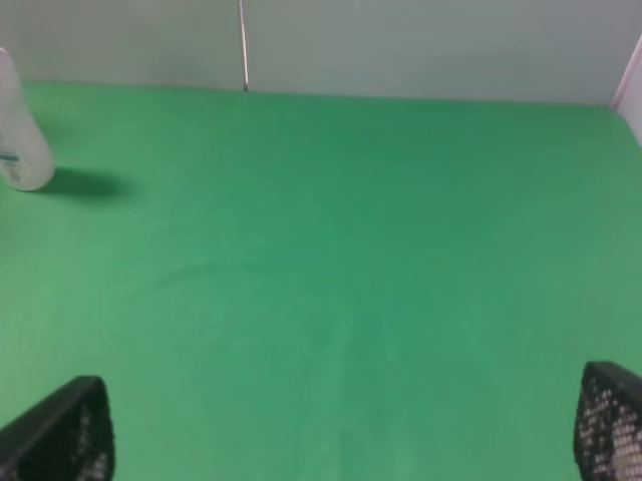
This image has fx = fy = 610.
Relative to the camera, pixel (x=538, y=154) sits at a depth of 628 mm.
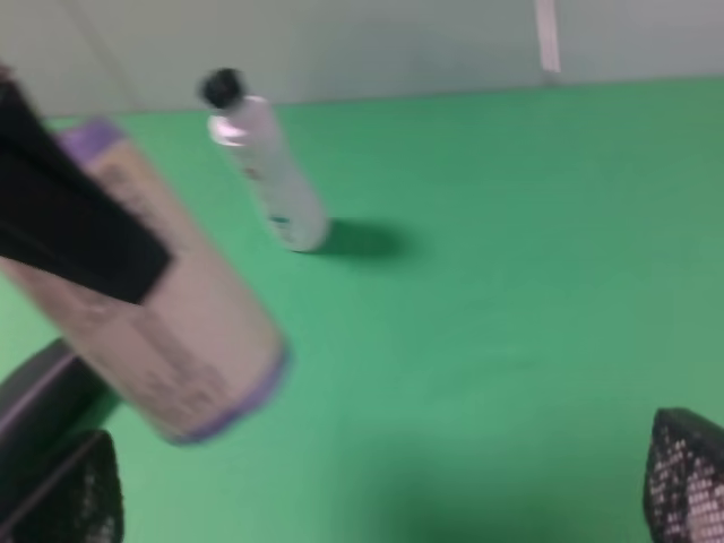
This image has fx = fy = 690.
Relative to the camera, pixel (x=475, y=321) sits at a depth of 453 mm.
